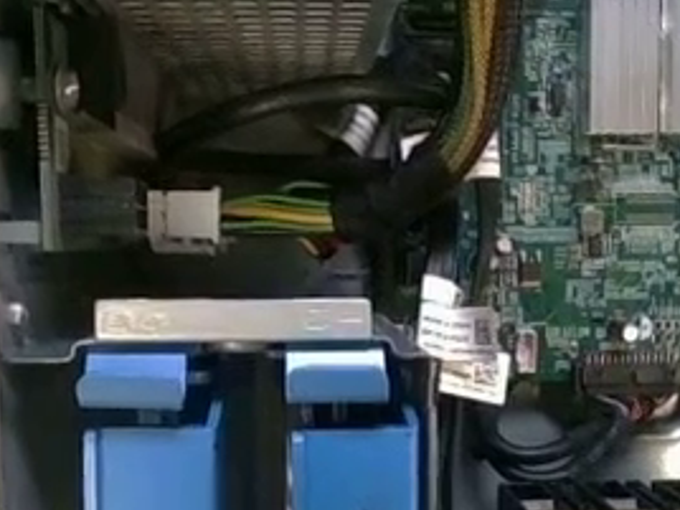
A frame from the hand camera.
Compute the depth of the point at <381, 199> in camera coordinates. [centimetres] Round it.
roughly 23 cm
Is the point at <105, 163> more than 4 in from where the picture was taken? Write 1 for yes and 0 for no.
1
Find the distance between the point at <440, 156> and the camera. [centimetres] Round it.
roughly 23 cm
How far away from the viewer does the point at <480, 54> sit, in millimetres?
roughly 224 mm
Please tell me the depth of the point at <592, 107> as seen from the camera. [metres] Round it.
roughly 0.29 m
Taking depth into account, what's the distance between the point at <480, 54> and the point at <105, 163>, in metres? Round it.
roughly 0.08 m
